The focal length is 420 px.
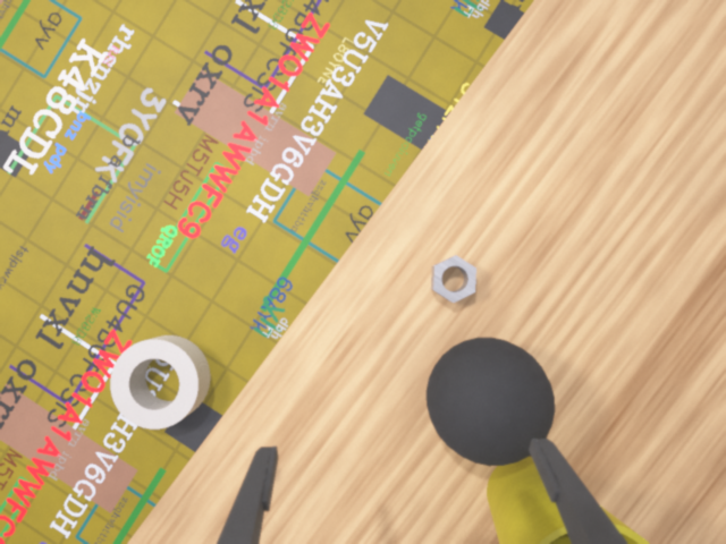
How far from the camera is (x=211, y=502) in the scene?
10.98 inches

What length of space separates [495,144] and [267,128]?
0.150 metres

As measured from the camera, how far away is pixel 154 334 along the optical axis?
28.2 centimetres

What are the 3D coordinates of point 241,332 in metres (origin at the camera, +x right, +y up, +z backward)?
(-0.081, -0.040, -0.280)

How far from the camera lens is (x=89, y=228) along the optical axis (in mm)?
284

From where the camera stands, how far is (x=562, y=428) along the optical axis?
272 mm

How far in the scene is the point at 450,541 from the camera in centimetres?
27.4

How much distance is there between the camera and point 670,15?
0.273 m

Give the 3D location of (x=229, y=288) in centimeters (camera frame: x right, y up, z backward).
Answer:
(-8.8, -1.1, -28.1)

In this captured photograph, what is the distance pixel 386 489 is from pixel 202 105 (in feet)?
0.918

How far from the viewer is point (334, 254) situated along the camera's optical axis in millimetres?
279

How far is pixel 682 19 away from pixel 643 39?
2.7 centimetres

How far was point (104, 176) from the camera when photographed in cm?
28.4

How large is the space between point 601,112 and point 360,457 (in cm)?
27.2
